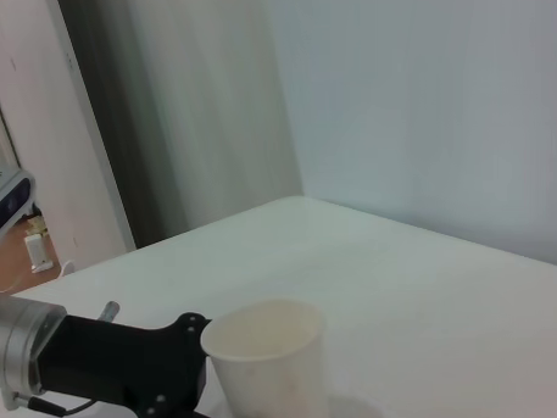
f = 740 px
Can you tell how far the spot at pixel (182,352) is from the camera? Depth: 43.2 cm.
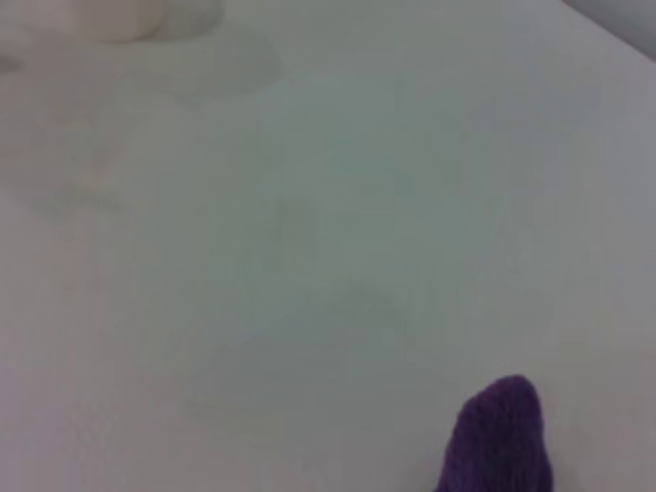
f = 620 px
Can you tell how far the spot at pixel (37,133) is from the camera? Depth: 28.8 cm.
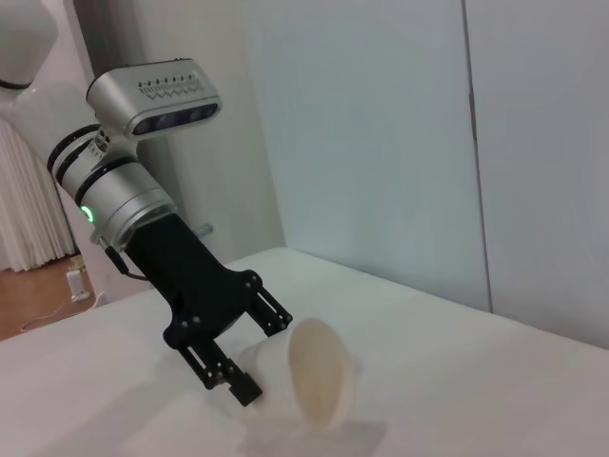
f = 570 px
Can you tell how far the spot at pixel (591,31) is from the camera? Depth: 42.9 cm.
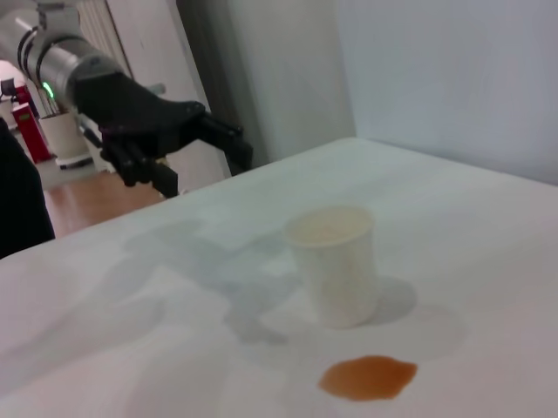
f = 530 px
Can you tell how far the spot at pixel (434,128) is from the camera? Depth: 68.6 cm.
